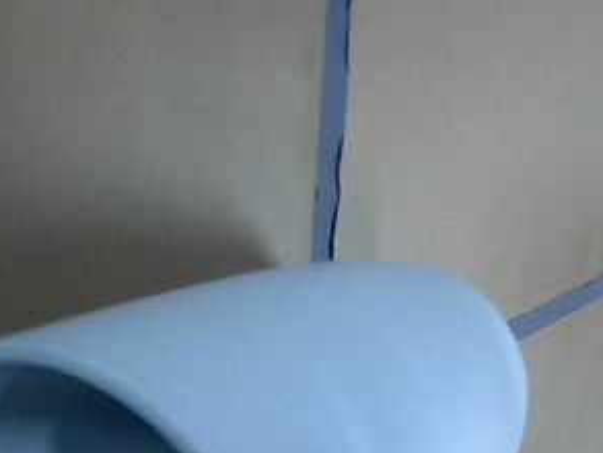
**Question:** Report the depth value at the spot at pixel (571, 99). A rough figure will do. Spell it out.
**Answer:** three hundred thirty-two millimetres

**Question:** Camera-wise, the spot at pixel (17, 159) or the spot at pixel (264, 147), which is closer?
**Answer:** the spot at pixel (17, 159)

**Question:** I'm wondering how far the spot at pixel (17, 159) is from the spot at pixel (143, 50). A rough figure will do. Spell it out.
**Answer:** thirty-two millimetres

